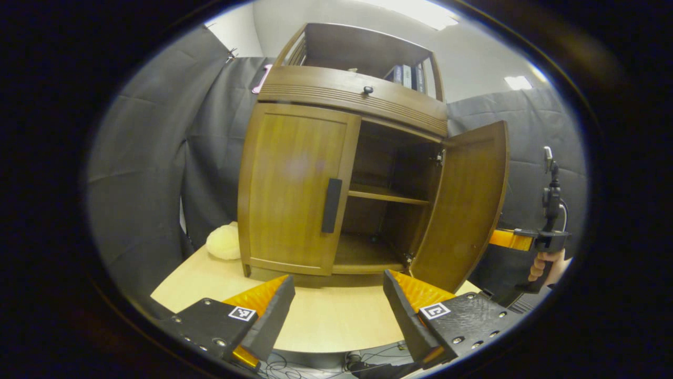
- point (340, 258) depth: 59.7 cm.
- point (250, 134) z distance from camera: 35.4 cm.
- point (359, 253)/point (323, 308) closer to camera: Point (323, 308).
- depth reading for point (312, 270): 46.5 cm.
- depth of point (415, 219): 55.6 cm.
- point (407, 79) depth value: 47.4 cm.
- direct distance point (407, 79)–point (250, 134): 61.4 cm.
